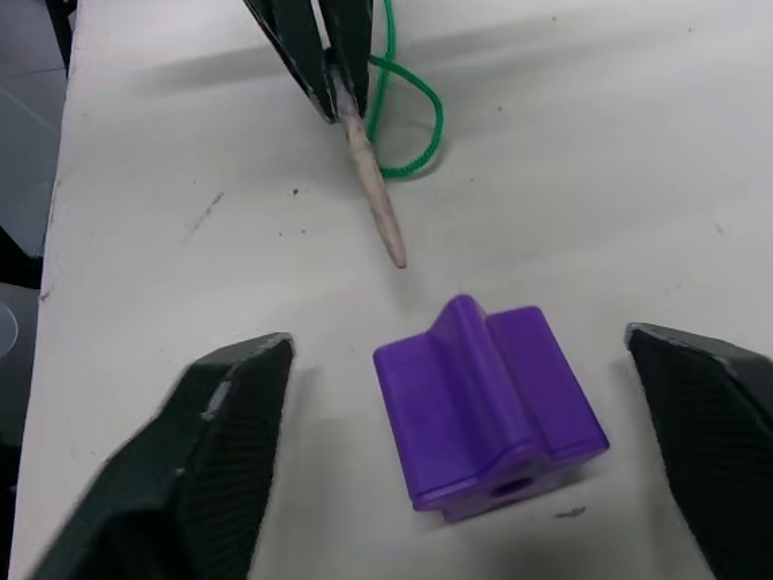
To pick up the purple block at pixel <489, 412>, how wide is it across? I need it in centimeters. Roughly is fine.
That'd be about 3 centimeters.

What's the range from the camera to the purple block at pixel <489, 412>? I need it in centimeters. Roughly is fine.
About 8 centimeters from the camera.

